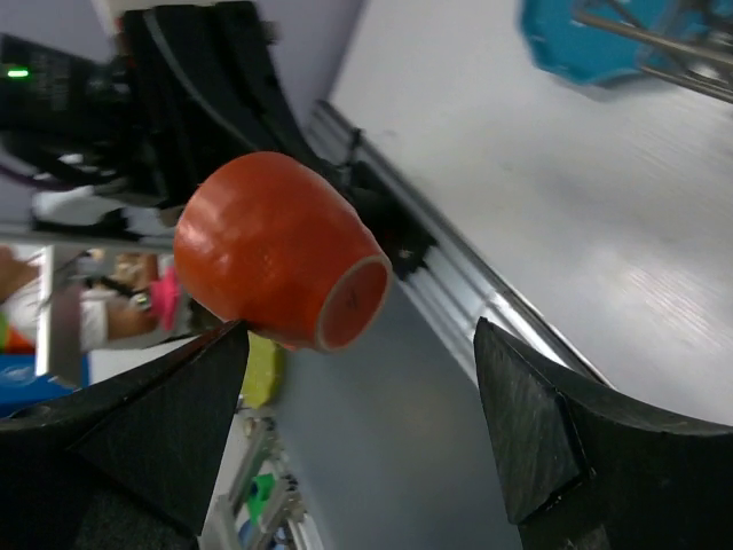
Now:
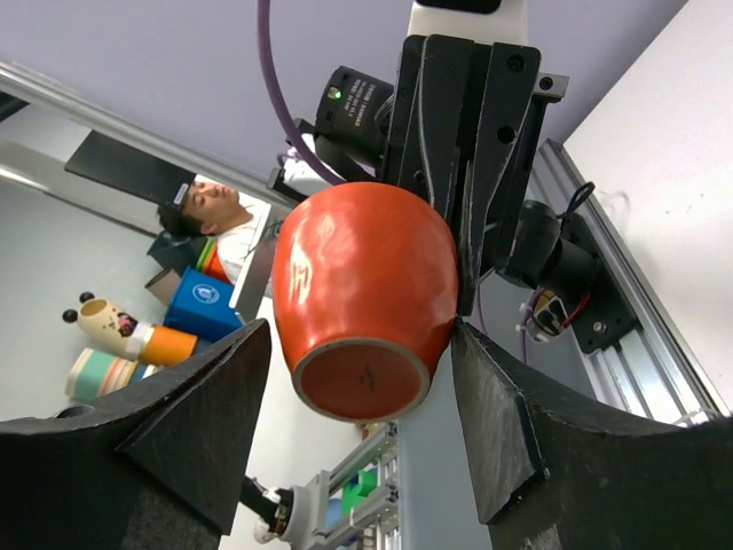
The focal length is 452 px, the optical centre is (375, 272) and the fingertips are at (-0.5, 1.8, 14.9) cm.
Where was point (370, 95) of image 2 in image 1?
[67, 72]
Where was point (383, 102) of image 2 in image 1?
[87, 79]
